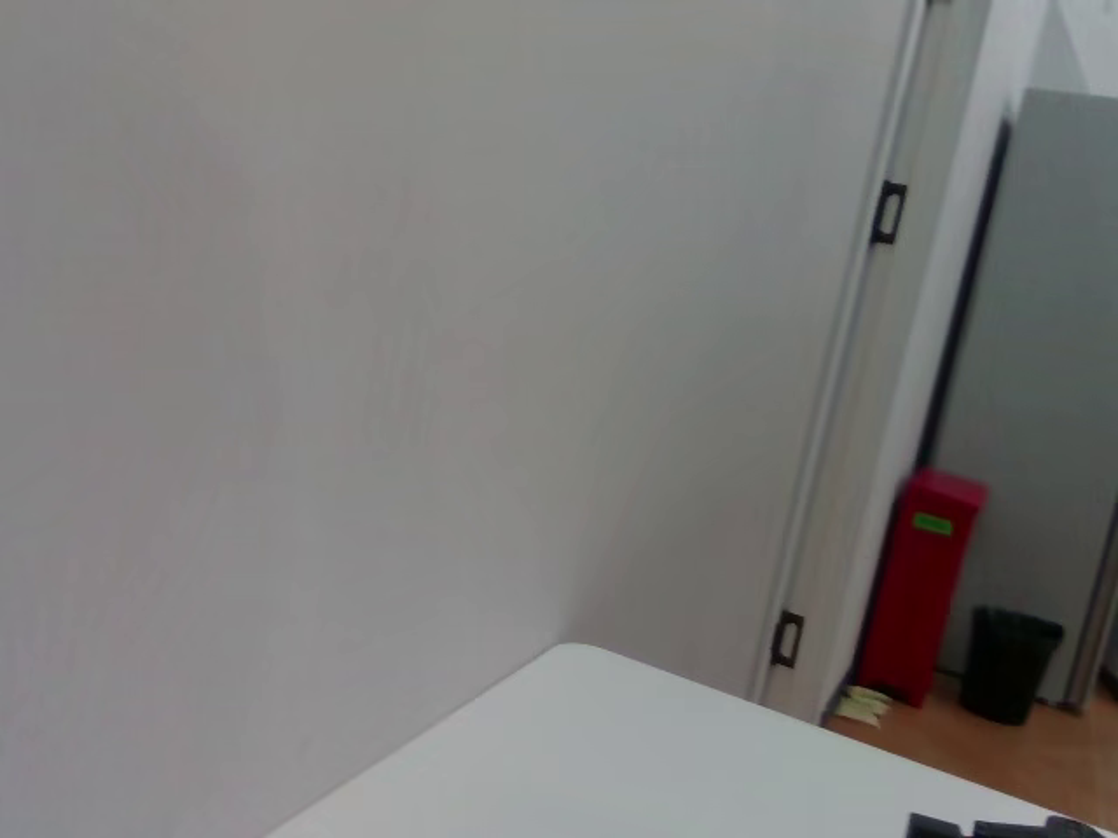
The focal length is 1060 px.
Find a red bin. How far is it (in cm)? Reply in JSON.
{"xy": [940, 505], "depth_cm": 250.5}
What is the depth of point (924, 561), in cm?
253.3
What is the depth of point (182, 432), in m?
0.37
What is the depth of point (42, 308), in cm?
30.5
